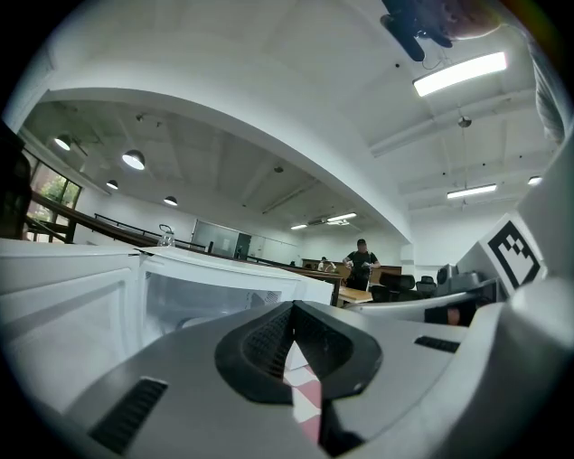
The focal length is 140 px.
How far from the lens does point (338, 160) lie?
167.4cm

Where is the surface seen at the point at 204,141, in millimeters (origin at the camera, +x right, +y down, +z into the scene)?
(-1929, -2073, 2620)

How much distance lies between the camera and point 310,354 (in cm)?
7.7

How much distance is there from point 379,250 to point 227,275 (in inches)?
199.75

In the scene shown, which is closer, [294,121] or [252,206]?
[294,121]

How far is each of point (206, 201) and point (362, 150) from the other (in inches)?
203.61

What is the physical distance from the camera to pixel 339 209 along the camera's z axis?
4.635 metres

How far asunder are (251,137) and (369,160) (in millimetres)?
2184

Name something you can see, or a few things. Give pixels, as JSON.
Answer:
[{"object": "open door", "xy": [80, 315]}]

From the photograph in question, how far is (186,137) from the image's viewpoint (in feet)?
8.083

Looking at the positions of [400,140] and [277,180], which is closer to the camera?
[400,140]

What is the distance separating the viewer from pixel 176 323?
0.269 metres

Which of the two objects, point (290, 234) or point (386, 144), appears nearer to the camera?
point (386, 144)

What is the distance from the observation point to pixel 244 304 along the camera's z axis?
0.472 m

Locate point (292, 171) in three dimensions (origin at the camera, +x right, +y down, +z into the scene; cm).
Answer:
(13.5, -149.2, 333.6)

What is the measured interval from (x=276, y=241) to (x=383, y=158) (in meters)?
4.619

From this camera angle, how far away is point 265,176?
12.247ft

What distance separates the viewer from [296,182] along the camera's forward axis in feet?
12.281
